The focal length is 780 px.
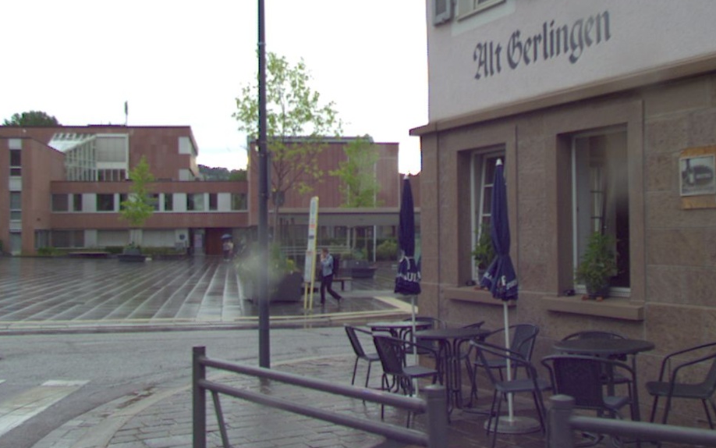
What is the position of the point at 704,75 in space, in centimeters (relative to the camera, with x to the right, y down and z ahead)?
(255, -106, 582)

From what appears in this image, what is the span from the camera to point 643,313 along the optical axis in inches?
246

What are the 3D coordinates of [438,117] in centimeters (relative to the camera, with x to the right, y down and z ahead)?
(92, -119, 895)

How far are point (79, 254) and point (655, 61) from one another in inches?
2749

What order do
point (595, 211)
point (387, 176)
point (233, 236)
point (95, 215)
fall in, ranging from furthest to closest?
1. point (233, 236)
2. point (95, 215)
3. point (387, 176)
4. point (595, 211)

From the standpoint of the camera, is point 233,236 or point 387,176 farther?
point 233,236

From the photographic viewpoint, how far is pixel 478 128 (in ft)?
27.2

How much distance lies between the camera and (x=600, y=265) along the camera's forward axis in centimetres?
685

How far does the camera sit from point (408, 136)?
9.17 metres

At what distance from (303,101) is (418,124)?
14770 millimetres

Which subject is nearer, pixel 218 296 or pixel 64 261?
pixel 64 261

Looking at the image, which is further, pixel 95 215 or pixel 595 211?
pixel 95 215

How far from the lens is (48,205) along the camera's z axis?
227ft

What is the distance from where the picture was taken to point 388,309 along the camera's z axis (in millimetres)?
23730

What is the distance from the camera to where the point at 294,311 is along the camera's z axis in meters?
23.1

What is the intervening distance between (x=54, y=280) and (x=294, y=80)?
177 ft

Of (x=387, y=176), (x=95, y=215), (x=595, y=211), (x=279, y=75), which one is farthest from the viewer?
(x=95, y=215)

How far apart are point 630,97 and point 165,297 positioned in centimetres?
6802

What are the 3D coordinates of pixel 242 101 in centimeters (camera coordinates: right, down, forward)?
(-340, -351, 2278)

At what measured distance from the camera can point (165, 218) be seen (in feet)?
233

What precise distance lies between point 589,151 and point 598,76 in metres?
0.83

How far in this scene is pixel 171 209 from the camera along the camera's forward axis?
7613cm

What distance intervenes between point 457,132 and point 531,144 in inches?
46.9
